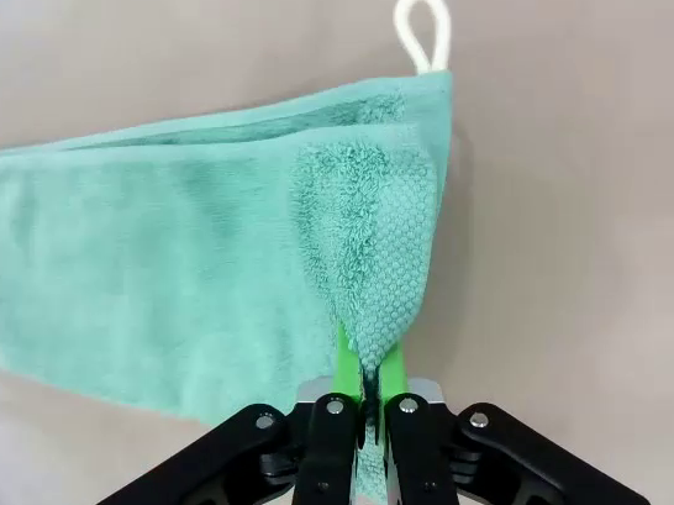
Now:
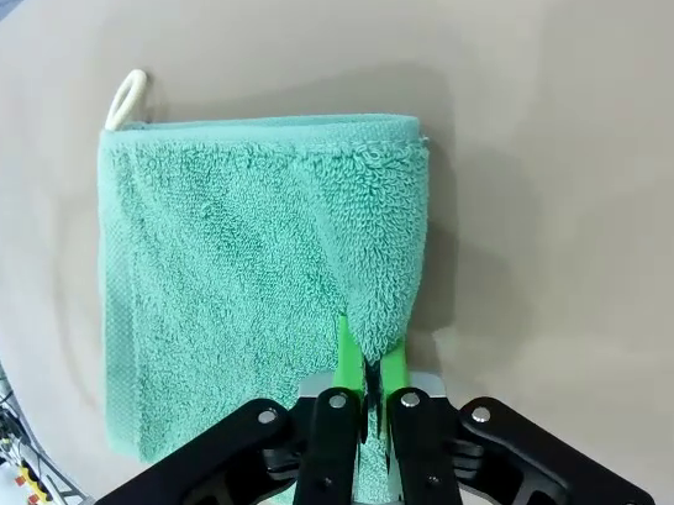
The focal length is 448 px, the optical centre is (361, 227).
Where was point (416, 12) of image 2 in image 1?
[147, 70]
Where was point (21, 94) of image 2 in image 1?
out of view
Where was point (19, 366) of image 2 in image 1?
out of view
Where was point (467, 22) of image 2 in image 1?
[172, 74]
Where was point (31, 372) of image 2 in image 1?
out of view
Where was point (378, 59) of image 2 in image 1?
[126, 99]
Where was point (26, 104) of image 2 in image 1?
out of view
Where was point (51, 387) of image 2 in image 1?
out of view
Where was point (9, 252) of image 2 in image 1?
out of view
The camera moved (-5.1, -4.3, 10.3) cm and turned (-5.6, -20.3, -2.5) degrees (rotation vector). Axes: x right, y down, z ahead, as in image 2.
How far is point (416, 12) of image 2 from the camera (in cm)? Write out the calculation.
Match in image 1: (147, 70)
Lens distortion: too large to triangulate
Depth by eye ≈ 13.3 cm
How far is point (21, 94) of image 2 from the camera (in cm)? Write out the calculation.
Match in image 1: out of view, so can't triangulate
Depth by eye ≈ 26.6 cm
